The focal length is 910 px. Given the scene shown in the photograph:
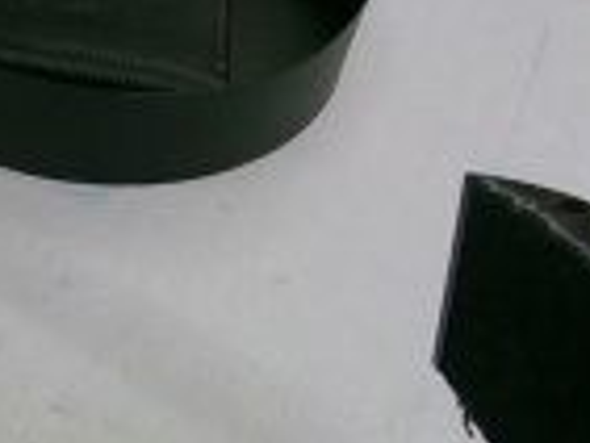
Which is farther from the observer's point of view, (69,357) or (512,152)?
(512,152)

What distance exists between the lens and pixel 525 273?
108mm

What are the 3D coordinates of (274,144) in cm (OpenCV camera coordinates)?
(-0.6, -2.0, 24.6)

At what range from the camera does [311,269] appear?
224 millimetres

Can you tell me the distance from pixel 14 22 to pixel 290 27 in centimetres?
8.7

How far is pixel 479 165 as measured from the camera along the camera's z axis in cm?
26.8

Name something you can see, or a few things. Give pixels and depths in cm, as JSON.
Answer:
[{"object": "tray", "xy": [115, 123], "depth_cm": 20.9}]

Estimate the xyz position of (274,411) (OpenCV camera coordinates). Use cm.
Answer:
(-0.5, 4.0, 19.3)

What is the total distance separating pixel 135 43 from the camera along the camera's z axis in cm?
24.2

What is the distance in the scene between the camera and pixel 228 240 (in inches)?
8.75

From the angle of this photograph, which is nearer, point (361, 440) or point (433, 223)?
point (361, 440)

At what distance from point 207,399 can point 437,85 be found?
0.453 ft

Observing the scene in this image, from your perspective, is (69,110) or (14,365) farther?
(69,110)

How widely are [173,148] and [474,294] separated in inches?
4.61

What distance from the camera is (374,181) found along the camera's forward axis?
0.251 m

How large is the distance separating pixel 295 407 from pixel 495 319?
0.090m

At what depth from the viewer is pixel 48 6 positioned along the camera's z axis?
0.808ft

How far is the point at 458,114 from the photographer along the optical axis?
281 mm
